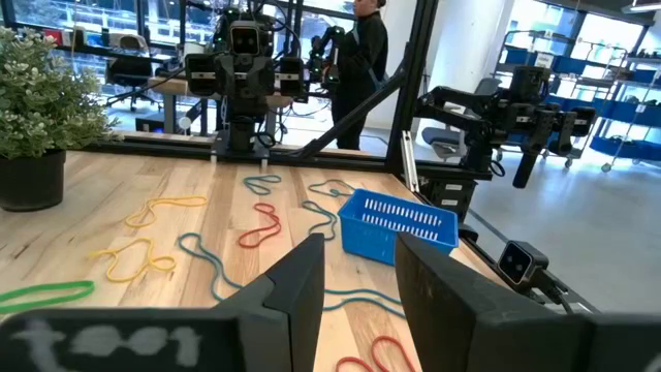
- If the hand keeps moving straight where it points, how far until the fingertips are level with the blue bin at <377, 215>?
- 15 inches
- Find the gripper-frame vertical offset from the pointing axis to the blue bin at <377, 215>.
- down: 6 inches
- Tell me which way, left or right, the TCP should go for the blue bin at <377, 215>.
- right
